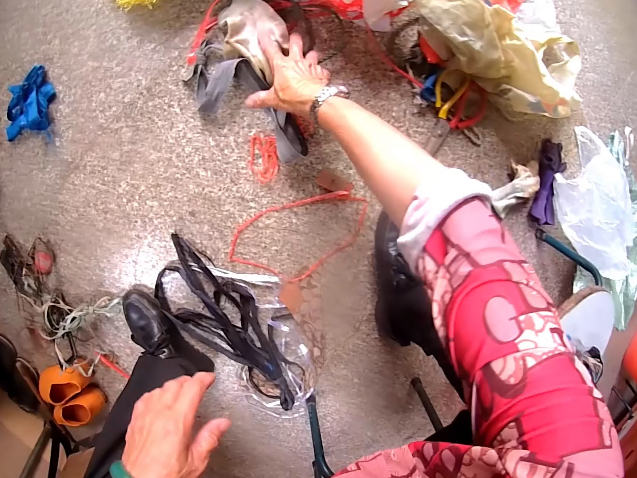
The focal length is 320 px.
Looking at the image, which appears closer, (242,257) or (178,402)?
(178,402)

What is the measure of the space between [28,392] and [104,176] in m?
0.726

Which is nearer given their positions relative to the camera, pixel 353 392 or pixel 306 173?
pixel 306 173

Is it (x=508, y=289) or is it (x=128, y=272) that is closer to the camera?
(x=508, y=289)

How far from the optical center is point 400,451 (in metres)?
0.198

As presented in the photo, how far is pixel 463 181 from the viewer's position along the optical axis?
0.217 meters

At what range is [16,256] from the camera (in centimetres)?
43.3

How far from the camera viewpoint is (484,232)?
193 millimetres

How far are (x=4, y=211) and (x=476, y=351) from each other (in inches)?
31.73

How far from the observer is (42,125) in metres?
0.372

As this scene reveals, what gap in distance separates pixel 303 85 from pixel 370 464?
37.7cm

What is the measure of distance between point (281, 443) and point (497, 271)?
76.0 cm

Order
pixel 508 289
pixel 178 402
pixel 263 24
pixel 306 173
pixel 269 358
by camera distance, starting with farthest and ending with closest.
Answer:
pixel 269 358 > pixel 306 173 > pixel 263 24 > pixel 178 402 > pixel 508 289

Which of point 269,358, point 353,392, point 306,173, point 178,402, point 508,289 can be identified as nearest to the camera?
point 508,289

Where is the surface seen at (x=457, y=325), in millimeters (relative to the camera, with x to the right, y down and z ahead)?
(91, 53, 186)

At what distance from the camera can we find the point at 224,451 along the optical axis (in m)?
0.684

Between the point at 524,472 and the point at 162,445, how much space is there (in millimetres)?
245

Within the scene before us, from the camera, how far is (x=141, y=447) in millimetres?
183

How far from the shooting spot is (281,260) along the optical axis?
0.545 metres

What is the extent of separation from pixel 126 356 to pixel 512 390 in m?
0.699

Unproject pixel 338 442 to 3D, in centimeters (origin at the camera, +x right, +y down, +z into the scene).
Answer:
(7.3, 53.4, 71.9)

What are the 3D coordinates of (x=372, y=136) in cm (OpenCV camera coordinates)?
(4.9, -9.0, 26.8)

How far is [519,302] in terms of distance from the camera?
160 mm
